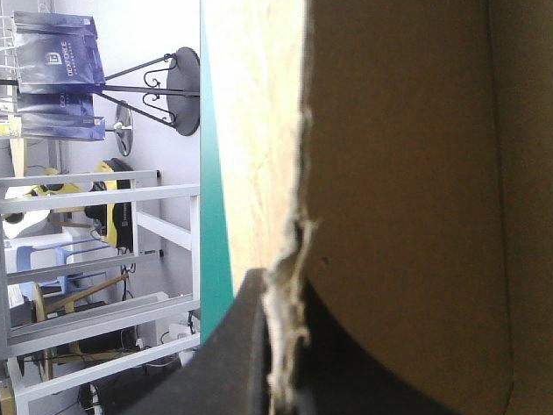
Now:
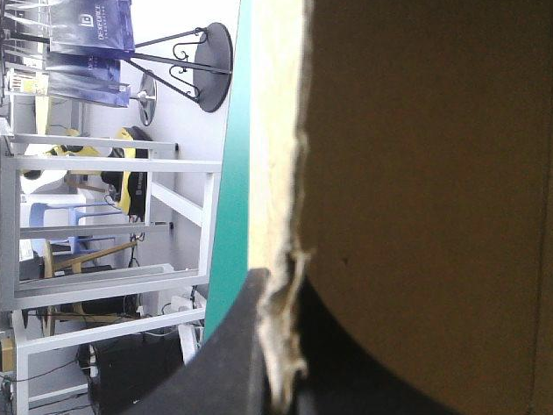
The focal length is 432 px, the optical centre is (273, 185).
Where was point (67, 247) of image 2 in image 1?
[58, 288]
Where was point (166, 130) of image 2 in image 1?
[145, 158]
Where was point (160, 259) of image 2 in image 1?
[154, 288]
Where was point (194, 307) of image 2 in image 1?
[192, 332]
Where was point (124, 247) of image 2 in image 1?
[115, 281]
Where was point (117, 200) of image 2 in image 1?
[104, 234]
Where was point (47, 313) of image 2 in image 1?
[44, 357]
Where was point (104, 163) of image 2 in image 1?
[87, 198]
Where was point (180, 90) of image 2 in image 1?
[155, 117]
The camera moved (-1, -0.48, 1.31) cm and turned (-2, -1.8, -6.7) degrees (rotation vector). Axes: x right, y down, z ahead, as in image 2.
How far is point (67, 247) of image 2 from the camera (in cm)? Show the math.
Match in image 1: (58, 288)
Lens distortion: small
With the camera's turn undone = (58, 288) rotated by (2, 1.8, 6.7) degrees = (67, 246)
Parallax in y = 246 - 247 = -1 px, too small to triangulate
Depth ≈ 334.6 cm
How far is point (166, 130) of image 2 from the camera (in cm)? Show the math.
Match in image 1: (145, 158)
Lens distortion: small
With the camera's turn undone = (145, 158) rotated by (2, 1.8, 6.7) degrees = (164, 129)
Parallax in x = 164 - 166 = -2 px, too small to triangulate
Depth ≈ 328.8 cm
